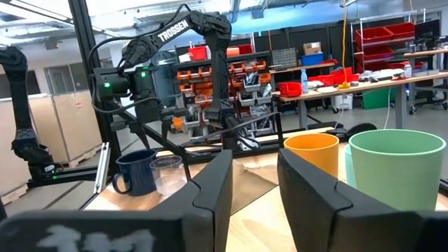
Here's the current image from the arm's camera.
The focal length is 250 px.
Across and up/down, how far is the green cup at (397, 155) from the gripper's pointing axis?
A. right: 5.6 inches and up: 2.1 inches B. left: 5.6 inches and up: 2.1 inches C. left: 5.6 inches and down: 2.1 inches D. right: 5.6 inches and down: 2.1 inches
D
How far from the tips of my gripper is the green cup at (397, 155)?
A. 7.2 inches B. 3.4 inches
A
